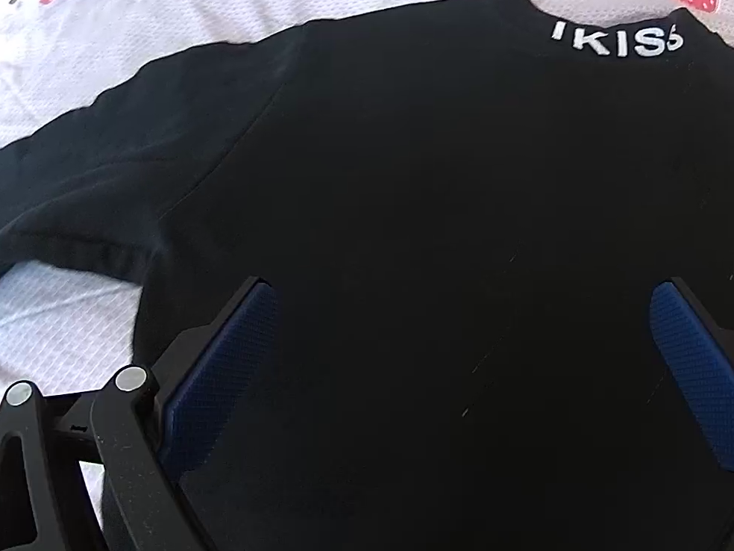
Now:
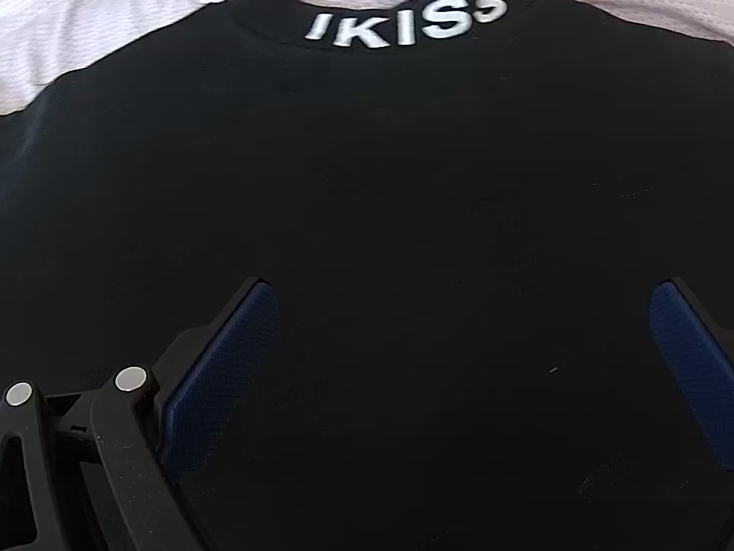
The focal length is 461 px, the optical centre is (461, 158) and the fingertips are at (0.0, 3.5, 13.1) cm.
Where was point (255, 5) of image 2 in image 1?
[509, 3]
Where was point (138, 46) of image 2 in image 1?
[399, 13]
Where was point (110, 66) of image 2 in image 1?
[367, 23]
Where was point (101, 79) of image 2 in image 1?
[357, 32]
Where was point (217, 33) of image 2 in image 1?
[481, 17]
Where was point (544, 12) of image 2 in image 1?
[708, 49]
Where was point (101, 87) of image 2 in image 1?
[358, 39]
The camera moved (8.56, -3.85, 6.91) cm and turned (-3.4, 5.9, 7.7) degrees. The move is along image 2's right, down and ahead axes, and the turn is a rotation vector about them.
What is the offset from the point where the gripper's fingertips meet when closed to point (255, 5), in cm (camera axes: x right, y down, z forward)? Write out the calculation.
Match in image 1: (509, 3)
Lens distortion: too large to triangulate
Depth ≈ 19.6 cm
Right of the camera ≈ -9.9 cm
Down from the camera ≈ -7.3 cm
Offset = (right, down, depth) - fingertips = (-9.9, -7.3, 19.6) - (0.0, 3.5, 13.1) = (-9.9, -10.8, 6.5) cm
If I closed now, would that point be between the fingertips? no
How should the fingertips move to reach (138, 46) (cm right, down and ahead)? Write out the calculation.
Match in image 1: (399, 13)
Lens distortion: too large to triangulate
Depth ≈ 18.0 cm
Right of the camera ≈ -15.8 cm
Down from the camera ≈ -5.5 cm
Offset = (right, down, depth) - fingertips = (-15.8, -5.5, 18.0) - (0.0, 3.5, 13.1) = (-15.8, -9.0, 4.9) cm
If I closed now, would that point be between the fingertips? no
